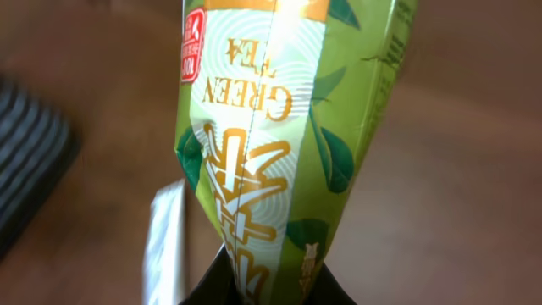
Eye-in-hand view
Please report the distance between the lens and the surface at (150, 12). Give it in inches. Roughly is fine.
26
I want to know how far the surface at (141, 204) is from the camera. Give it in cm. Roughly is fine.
47
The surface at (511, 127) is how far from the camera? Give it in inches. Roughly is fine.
17
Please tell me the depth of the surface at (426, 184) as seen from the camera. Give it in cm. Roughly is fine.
41
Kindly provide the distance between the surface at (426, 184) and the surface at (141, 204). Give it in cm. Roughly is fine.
46
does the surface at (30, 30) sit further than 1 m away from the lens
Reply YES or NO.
NO
